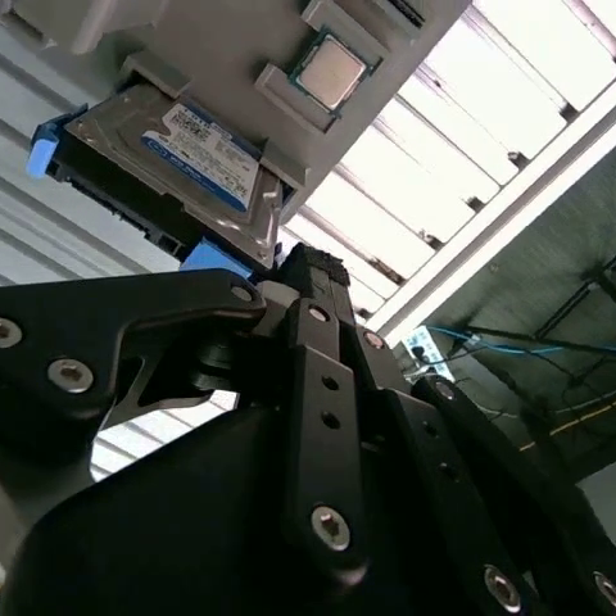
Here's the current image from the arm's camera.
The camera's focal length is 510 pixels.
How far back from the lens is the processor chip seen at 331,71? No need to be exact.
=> 30 cm
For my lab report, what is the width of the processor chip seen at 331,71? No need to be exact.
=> 3 cm
